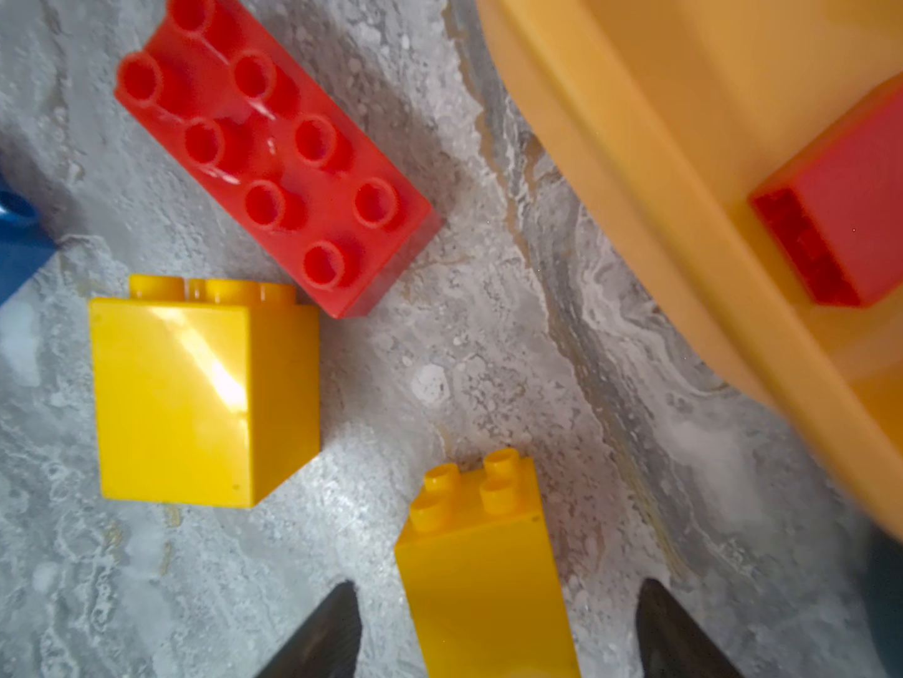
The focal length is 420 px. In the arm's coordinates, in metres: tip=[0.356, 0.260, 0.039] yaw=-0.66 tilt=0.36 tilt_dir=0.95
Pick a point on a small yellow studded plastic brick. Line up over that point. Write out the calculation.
Small yellow studded plastic brick: pixel (472, 547)
Where the gripper would land: (489, 605)
Gap right in the image ~ -0.003 m
Gap up in the image ~ 0.017 m
Image right, in the arm's axes = (cos(yaw), sin(yaw)) = (cos(-0.66), sin(-0.66)) = (0.790, -0.613)
Image up, in the arm's axes = (-sin(yaw), cos(yaw)) = (0.613, 0.790)
Move = gap right * image right + gap up * image up = -0.003 * (0.790, -0.613) + 0.017 * (0.613, 0.790) = (0.008, 0.015) m
Target = tip + move = (0.356, 0.260) + (0.008, 0.015) = (0.364, 0.275) m
Length of the move = sqrt(0.008**2 + 0.015**2) = 0.017 m
Lined up before moving (within 0.02 m)? 0.017 < 0.02, so yes
